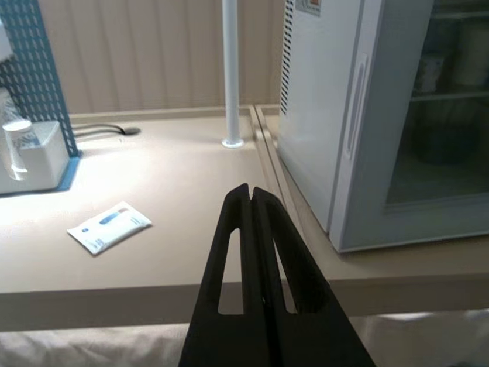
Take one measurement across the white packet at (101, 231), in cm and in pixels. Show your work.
Physical size ~ 11.8 cm
Edge pixels: (80, 243), (138, 212)
Size in pixels = sqrt((138 - 80)**2 + (243 - 212)**2) = 66 px
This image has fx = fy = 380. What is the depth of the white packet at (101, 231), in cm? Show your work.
Depth = focal length * physical size / size in pixels = 380 * 11.8 / 66 = 67.9 cm
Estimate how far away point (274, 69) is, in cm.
107.9
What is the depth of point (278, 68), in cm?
107.6
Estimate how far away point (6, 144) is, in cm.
78.1
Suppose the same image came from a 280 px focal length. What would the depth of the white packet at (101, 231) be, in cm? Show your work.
Depth = focal length * physical size / size in pixels = 280 * 11.8 / 66 = 50.1 cm
